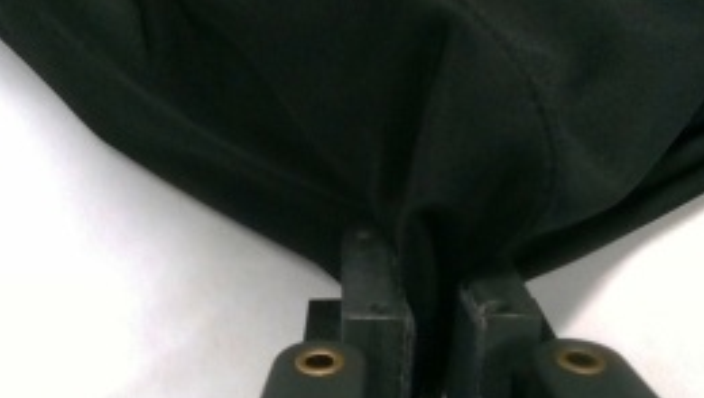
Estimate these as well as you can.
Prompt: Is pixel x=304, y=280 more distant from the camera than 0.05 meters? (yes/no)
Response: yes

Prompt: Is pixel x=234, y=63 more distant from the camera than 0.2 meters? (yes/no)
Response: no

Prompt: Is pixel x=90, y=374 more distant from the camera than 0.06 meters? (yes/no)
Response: yes

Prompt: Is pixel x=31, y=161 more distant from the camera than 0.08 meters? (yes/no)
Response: yes

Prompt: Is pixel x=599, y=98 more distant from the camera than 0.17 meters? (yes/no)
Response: no

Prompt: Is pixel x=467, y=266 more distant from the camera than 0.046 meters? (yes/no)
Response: yes

